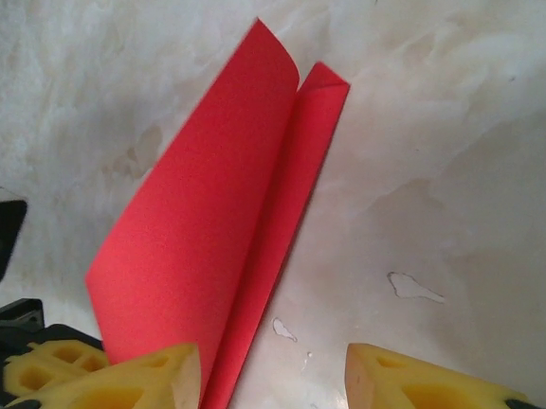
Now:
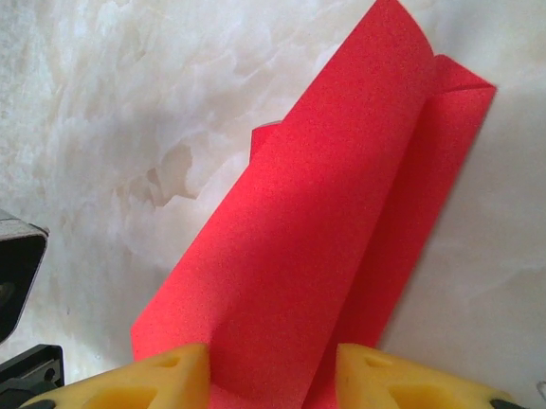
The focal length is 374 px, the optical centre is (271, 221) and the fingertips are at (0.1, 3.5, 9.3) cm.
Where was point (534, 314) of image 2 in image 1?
[386, 226]
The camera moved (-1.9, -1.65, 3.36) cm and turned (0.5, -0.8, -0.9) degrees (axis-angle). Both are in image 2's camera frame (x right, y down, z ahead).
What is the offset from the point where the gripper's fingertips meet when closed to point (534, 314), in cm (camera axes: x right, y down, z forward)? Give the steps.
In image 1: (386, 226)
Lens distortion: small
Without the rotation = (386, 226) rotated by (-0.5, 0.8, 0.9) degrees = (392, 231)
Disparity in x = 392 - 534 = -142 px
Pixels from centre = 392 - 271 = 121 px
Depth = (focal length * move right - pixels from centre * move ahead) / disparity = (374 * (-1.9) - 121 * 3.36) / (-142) = (-710.6 - 406.56) / (-142) = -1117.16 / (-142) = 7.9 cm
Right of the camera = (x - centre x) * depth / focal length = (534 - 271) * 7.9 / 374 = 5.6 cm
Down from the camera = (y - centre y) * depth / focal length = (314 - 221) * 7.9 / 374 = 2.0 cm
From the fingertips = (right, down, depth) - fingertips = (5.6, 2.0, 7.9) - (0.1, 3.5, 9.3) = (5.5, -1.5, -1.4) cm
Between the fingers? no
